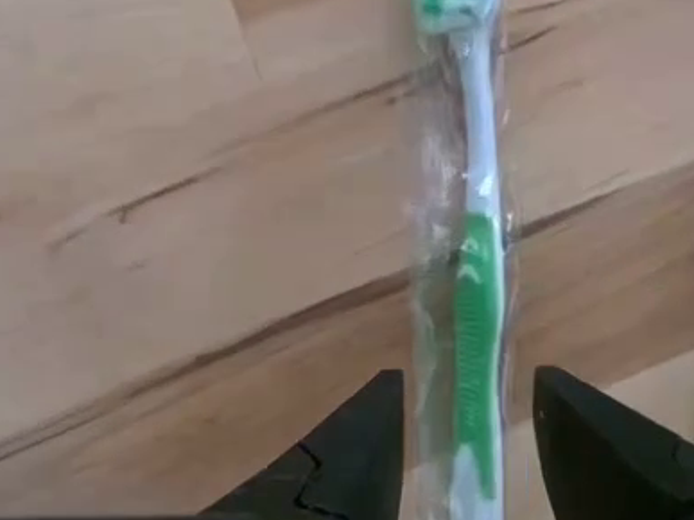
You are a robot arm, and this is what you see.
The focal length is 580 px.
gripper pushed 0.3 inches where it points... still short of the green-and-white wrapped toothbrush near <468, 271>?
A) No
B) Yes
B
